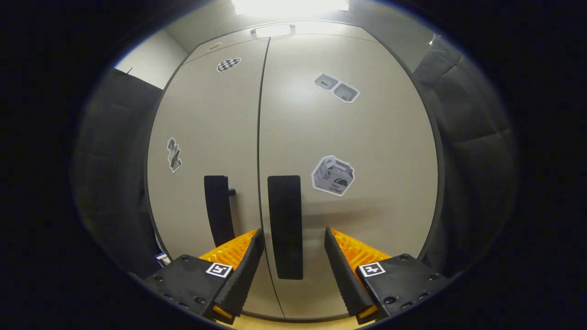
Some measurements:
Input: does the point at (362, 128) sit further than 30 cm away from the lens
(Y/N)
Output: N
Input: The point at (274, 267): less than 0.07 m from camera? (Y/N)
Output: N
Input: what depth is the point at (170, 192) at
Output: 17.7 cm
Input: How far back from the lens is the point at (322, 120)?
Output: 16.3 cm
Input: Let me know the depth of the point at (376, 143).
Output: 15.7 cm
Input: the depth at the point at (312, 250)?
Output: 15.5 cm
